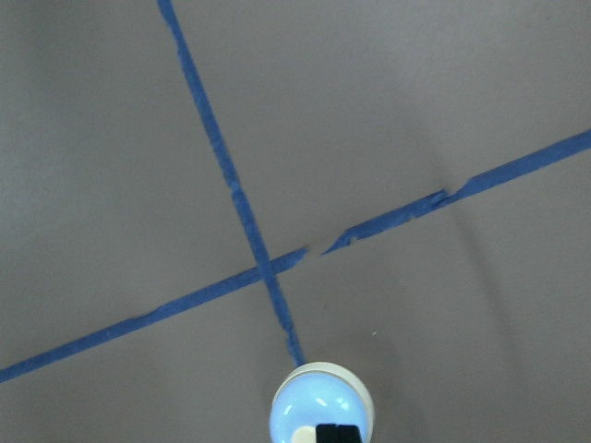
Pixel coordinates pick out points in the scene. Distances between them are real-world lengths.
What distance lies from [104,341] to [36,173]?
14.4cm

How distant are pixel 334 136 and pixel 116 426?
0.876 feet

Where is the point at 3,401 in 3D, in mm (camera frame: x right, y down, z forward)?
(-239, 147, 345)

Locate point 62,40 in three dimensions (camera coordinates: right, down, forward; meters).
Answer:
(-0.184, -0.141, 0.333)

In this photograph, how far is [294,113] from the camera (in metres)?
0.29

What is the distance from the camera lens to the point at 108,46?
32.3 centimetres

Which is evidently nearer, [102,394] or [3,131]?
[102,394]

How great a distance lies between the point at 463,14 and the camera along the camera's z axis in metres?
0.26

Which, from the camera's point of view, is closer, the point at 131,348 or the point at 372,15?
the point at 372,15

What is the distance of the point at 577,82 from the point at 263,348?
254 mm

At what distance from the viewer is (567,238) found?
24.7 centimetres

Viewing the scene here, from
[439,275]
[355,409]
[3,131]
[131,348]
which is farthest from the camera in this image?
[3,131]

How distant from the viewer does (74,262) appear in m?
0.33

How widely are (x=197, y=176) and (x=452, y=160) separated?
172mm

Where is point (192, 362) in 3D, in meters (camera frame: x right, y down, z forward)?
(-0.074, 0.101, 0.304)

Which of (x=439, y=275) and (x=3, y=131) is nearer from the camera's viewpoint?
(x=439, y=275)

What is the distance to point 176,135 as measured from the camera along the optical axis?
30.8cm

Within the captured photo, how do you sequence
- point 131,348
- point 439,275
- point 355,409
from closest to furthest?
point 355,409
point 439,275
point 131,348

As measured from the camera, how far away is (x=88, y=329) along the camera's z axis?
0.33 meters

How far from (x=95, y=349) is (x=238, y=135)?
0.20m

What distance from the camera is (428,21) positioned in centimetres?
26.7

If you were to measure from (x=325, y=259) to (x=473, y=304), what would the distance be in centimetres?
9.4

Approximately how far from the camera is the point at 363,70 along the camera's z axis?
276mm
